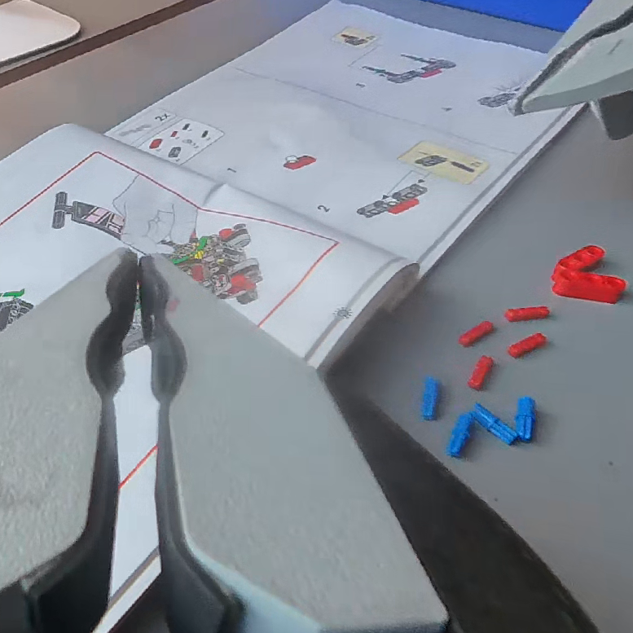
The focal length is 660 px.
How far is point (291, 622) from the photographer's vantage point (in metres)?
0.066

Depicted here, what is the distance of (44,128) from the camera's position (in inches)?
14.06

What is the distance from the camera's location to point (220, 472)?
3.16 inches

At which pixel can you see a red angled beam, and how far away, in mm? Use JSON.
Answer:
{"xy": [585, 277], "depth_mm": 297}

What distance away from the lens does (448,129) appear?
387 mm

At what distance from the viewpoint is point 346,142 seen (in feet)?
1.183

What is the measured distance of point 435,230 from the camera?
31.6 cm
